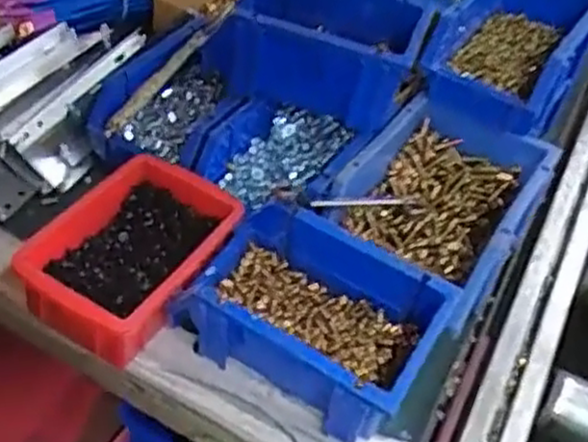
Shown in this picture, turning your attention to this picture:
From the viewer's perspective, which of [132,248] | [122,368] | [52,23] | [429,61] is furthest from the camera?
[52,23]

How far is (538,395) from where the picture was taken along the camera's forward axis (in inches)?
21.85

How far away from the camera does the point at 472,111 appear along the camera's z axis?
0.609 metres

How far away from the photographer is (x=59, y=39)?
68.5 cm

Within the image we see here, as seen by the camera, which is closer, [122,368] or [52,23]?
[122,368]

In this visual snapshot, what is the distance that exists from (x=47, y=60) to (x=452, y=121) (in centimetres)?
36.7

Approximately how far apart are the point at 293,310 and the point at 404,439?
0.108 meters

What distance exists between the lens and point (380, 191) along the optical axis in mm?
579

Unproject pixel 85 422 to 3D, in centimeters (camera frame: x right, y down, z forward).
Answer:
(-22.7, 21.9, 80.0)

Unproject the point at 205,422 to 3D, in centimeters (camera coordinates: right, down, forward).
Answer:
(-5.7, 12.8, 47.4)

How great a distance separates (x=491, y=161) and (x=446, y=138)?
1.58 inches

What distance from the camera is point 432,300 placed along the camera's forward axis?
1.595 feet

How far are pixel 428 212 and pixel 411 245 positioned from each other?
33 millimetres

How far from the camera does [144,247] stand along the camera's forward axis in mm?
536

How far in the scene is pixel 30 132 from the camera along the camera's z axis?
1.939ft

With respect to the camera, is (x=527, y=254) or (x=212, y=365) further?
(x=527, y=254)

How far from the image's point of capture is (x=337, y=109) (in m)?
0.598

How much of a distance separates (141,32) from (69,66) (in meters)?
0.075

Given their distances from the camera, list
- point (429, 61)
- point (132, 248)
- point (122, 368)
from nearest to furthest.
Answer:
point (122, 368), point (132, 248), point (429, 61)

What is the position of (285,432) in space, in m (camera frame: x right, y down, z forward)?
(-0.006, 0.133, 0.471)

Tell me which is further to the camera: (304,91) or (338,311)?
(304,91)

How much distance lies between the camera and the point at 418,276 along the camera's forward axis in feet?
1.555

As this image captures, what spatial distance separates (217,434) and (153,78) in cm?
30.0
